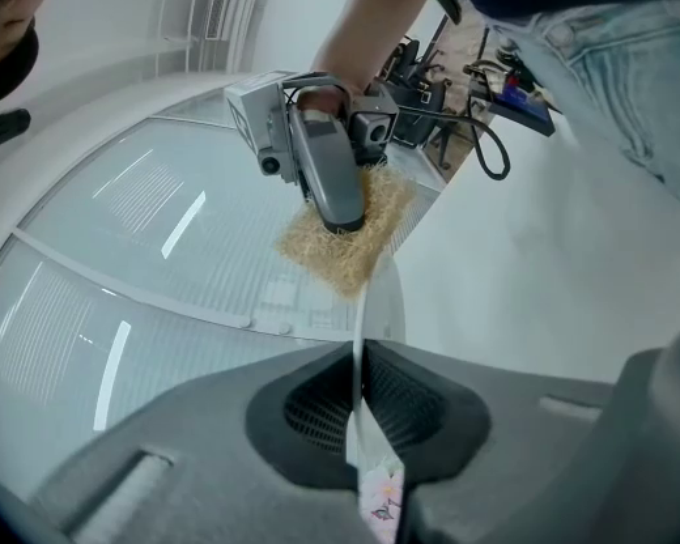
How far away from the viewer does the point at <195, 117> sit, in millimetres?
It's roughly 942 mm from the lens.
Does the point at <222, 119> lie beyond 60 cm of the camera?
Yes.
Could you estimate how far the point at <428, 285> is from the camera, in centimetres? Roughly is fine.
48 cm, roughly.
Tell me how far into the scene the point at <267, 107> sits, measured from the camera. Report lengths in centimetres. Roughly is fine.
About 12 cm.
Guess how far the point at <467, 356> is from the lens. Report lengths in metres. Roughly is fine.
The camera is 0.32 m from the point at <467, 356>.
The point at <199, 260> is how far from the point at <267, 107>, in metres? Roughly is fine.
0.54 m or so.
